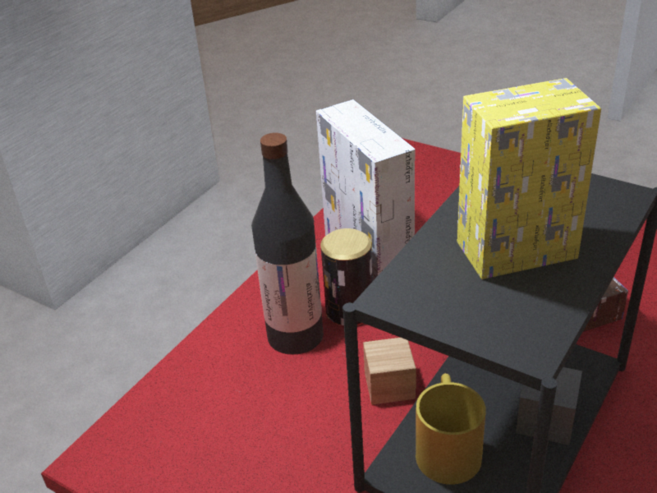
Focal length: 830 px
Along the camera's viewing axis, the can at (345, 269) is 1057 millimeters out.
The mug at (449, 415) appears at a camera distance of 929 millimeters.
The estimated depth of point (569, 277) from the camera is 768 millimeters.
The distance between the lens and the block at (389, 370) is 976 millimeters.
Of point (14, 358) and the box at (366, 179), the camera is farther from point (14, 358).
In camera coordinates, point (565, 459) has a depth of 910 millimeters.
